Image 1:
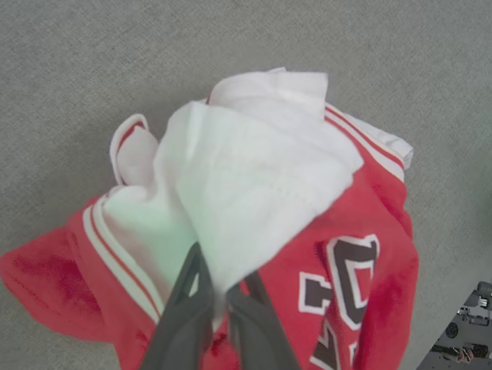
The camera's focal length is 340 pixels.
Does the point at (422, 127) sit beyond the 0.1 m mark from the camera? Yes
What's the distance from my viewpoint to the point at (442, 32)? About 0.329 m
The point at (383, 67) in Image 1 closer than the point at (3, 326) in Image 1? No
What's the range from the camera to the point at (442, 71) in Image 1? About 0.323 m
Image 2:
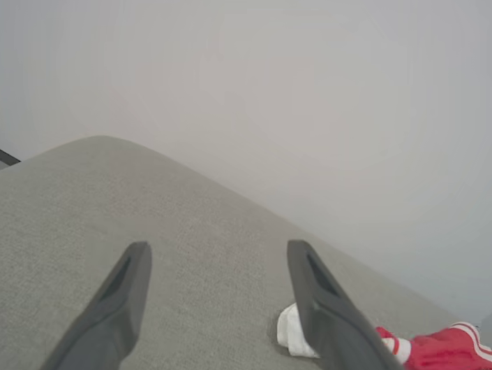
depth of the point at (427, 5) About 0.602 m
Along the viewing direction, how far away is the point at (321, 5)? About 0.623 m
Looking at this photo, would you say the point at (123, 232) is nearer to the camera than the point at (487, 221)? Yes
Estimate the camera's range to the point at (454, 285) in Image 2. About 0.810 m
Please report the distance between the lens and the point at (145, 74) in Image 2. About 0.722 m
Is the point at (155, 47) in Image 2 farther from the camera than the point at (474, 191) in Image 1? Yes
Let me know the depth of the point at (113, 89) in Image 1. About 0.225 m
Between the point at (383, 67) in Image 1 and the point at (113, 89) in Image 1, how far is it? About 0.222 m
